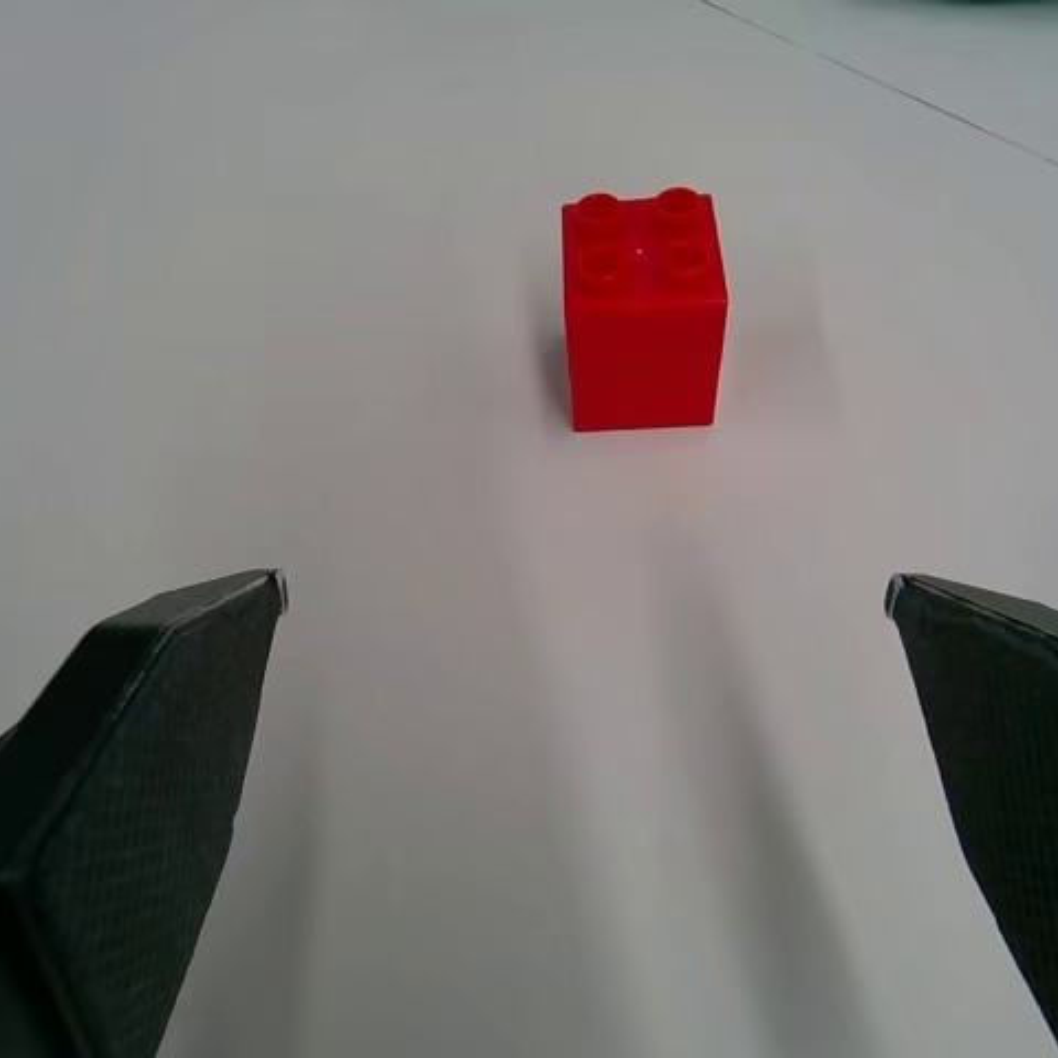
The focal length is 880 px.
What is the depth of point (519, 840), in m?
0.14
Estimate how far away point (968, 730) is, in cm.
8.3
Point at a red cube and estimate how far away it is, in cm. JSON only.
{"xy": [644, 305], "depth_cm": 16.2}
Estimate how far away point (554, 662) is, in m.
0.16
